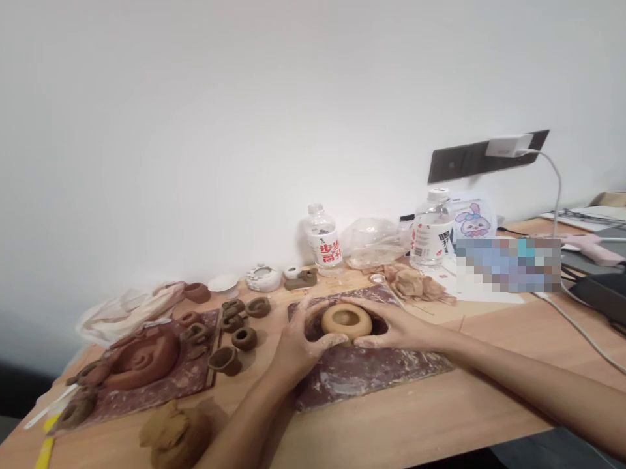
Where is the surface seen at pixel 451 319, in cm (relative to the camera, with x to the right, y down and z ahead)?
(22.1, 18.1, 33.1)

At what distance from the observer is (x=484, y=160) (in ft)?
1.474

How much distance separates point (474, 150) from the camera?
428 mm

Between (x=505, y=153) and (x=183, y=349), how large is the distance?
2.457ft

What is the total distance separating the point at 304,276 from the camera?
0.436 m

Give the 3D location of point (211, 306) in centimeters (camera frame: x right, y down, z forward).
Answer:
(-21.9, 20.7, 44.2)

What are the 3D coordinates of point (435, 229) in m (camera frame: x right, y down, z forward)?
(0.215, -0.012, 0.366)

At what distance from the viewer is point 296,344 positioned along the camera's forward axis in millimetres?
258

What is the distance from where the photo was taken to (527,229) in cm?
52.4

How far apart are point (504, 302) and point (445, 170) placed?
13.76 inches

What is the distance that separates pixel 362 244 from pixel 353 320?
24.2 centimetres

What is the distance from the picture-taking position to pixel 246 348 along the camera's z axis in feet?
1.063

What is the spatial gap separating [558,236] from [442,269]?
26.7 centimetres

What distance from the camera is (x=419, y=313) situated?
352mm

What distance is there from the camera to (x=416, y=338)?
0.254 m

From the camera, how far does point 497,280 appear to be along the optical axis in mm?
426

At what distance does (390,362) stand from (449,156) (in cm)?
49.6

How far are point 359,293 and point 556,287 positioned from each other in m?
0.329
